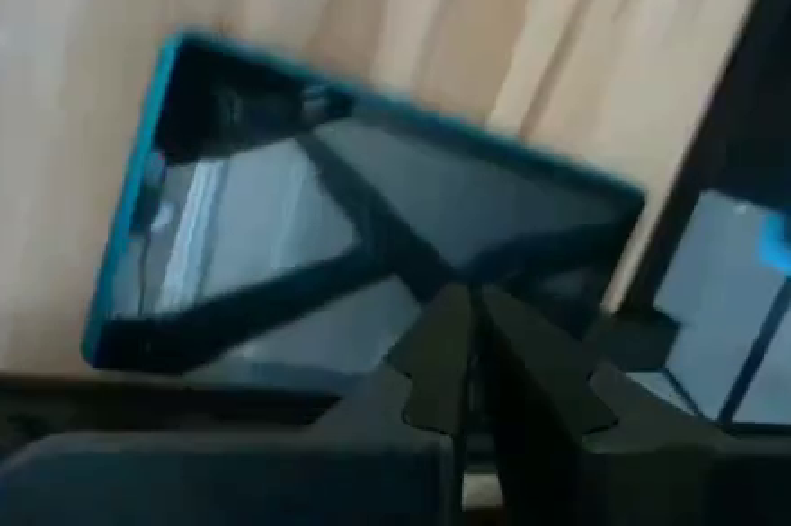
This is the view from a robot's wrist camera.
[INFO] side offset from the fingertips to the dark-screen tablet at pixel x=356, y=221: left by 0.031 m
[INFO] the dark-screen tablet at pixel x=356, y=221 along-axis offset from the fingertips: 0.101 m
